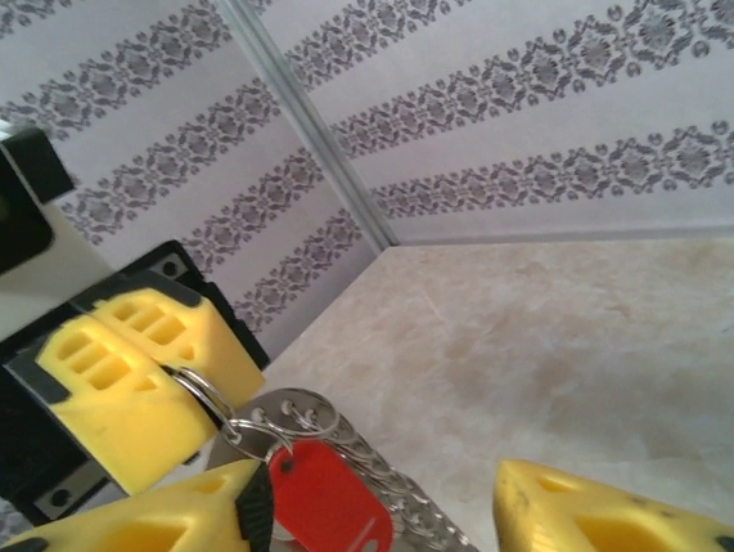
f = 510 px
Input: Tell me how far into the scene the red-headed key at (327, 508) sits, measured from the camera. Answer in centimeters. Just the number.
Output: 13.5
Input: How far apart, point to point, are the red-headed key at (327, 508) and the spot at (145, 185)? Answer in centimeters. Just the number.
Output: 73.9
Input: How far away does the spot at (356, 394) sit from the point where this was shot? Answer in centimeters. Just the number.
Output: 62.7
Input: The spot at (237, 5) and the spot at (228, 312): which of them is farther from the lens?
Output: spot at (237, 5)
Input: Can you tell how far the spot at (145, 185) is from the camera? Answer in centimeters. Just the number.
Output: 77.0
